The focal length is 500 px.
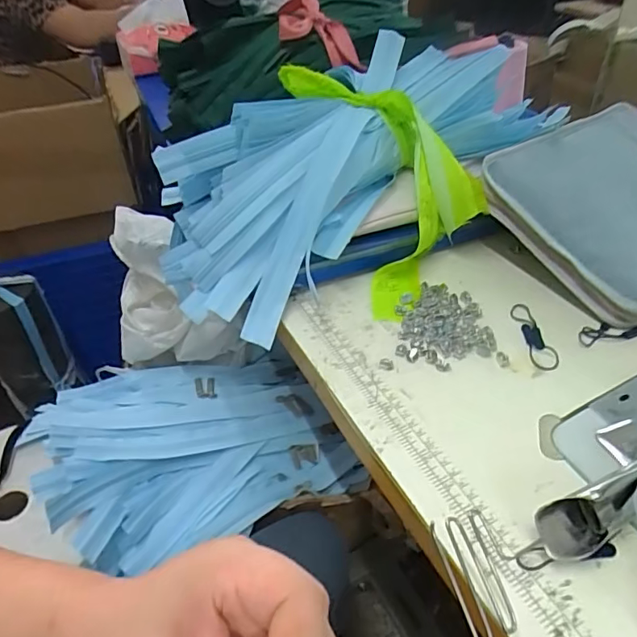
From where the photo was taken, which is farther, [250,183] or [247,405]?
[247,405]

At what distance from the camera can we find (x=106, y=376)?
714mm

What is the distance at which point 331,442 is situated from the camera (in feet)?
2.29

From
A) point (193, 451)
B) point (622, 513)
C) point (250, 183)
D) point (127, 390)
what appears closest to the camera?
point (622, 513)

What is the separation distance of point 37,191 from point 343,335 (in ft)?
2.44

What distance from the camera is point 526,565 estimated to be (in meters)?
0.32

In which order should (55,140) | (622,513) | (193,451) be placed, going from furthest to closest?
(55,140)
(193,451)
(622,513)

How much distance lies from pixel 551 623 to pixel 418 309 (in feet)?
0.93

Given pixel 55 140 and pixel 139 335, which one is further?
pixel 55 140

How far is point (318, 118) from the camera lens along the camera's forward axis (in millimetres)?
529

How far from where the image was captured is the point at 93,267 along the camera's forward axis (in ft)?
3.44

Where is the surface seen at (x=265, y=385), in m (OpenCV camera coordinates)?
(-0.075, 0.095, 0.702)

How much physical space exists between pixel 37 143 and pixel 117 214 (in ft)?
1.23

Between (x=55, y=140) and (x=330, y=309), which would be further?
(x=55, y=140)

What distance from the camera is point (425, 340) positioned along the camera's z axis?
471mm

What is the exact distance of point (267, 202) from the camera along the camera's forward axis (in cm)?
49.9

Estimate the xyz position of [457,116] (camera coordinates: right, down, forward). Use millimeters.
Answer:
(166, -241, 593)

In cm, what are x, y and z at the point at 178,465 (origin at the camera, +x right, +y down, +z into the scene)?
(-17.7, 18.7, 62.9)

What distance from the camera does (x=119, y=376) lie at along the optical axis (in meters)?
0.71

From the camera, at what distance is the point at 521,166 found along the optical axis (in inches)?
22.11

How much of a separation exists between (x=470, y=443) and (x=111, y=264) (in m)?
0.89

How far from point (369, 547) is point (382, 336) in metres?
0.67

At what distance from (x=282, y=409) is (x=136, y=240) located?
0.29 metres
